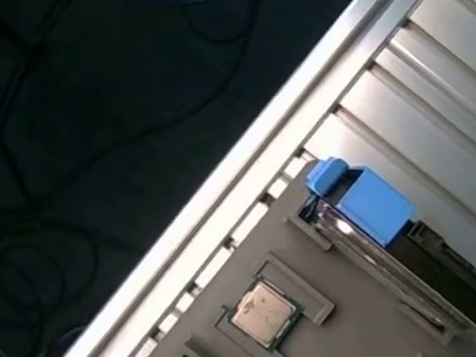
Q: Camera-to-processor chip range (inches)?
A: 14 inches
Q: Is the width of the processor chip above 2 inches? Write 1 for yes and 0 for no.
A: 0
